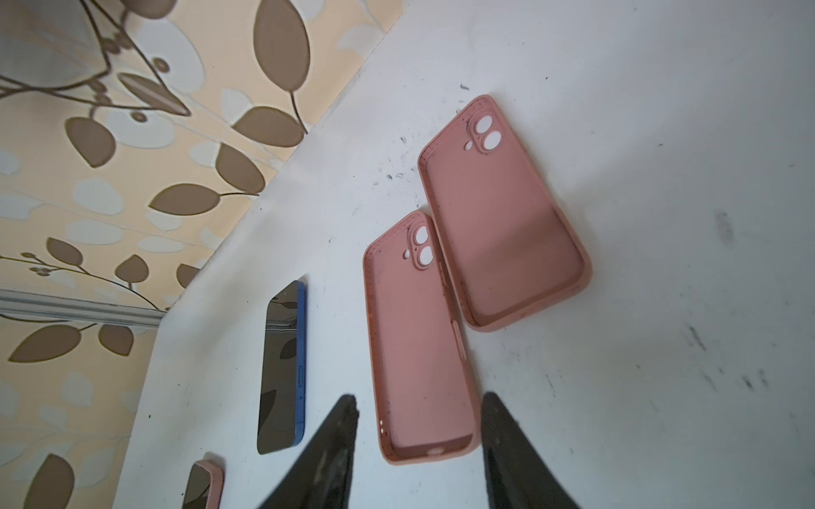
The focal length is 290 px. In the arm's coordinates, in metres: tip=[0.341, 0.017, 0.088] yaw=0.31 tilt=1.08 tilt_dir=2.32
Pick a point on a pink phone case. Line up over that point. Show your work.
Pink phone case: at (516, 257)
Where the gripper would land: (507, 406)
Error right in the picture: about 0.020 m
Error up in the picture: about 0.072 m
Picture right, in the arm's axes = (cos(yaw), sin(yaw)) = (cos(0.31), sin(0.31)) = (0.952, 0.305)
Picture up, in the arm's axes = (-sin(yaw), cos(yaw)) = (-0.305, 0.952)
Move = error right * picture right + error up * picture up = 0.020 * (0.952, 0.305) + 0.072 * (-0.305, 0.952) = (-0.003, 0.075) m
Goal = tip + move = (0.341, 0.017) + (-0.003, 0.075) = (0.338, 0.092) m
Length of the move = sqrt((-0.003)^2 + 0.075^2) = 0.075 m
Lined up already (within 0.02 m)? 0.075 >= 0.02, so no
